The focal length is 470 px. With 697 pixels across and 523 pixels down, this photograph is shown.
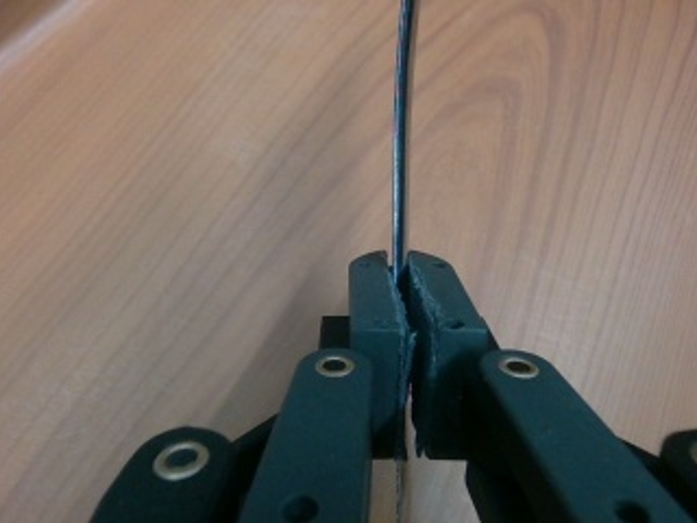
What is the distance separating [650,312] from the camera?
13.3 cm

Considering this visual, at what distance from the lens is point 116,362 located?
0.113 meters

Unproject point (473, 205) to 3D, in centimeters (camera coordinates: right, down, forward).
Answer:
(3.8, -1.7, 14.1)

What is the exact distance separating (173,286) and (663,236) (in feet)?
0.477

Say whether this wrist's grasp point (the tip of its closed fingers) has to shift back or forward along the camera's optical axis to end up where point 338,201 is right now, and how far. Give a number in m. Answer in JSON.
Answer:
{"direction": "forward", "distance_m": 0.024}

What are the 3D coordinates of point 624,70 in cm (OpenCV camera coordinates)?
(10.3, -7.1, 17.4)

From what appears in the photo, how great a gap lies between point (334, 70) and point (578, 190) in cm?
8.8

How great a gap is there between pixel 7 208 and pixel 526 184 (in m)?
0.148

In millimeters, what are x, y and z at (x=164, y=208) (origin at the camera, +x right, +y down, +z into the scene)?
(-51, -15, 131)

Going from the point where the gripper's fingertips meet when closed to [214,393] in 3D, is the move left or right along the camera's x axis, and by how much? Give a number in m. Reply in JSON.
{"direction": "left", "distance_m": 0.043}

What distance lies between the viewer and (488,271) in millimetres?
133

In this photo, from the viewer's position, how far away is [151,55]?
153 millimetres

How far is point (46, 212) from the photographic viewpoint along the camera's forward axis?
0.416 feet

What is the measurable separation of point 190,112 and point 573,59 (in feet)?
0.452

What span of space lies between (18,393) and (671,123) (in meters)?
0.214

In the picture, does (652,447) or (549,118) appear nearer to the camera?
(652,447)

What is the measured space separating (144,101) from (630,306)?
0.156m

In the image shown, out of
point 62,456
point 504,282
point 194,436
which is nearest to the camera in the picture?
point 194,436

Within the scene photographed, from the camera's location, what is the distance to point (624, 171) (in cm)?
15.4

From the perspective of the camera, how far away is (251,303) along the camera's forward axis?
12.2 cm

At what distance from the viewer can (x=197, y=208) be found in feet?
0.432

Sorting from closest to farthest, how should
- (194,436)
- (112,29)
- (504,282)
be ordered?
1. (194,436)
2. (504,282)
3. (112,29)

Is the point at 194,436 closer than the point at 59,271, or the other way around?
the point at 194,436

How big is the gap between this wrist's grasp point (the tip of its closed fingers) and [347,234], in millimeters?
27

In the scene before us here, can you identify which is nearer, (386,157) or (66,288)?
(66,288)

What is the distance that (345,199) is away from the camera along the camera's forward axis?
0.138 m

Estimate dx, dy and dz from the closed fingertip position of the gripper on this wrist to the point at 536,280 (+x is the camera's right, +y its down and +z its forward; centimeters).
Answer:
(4.2, -0.2, 2.0)
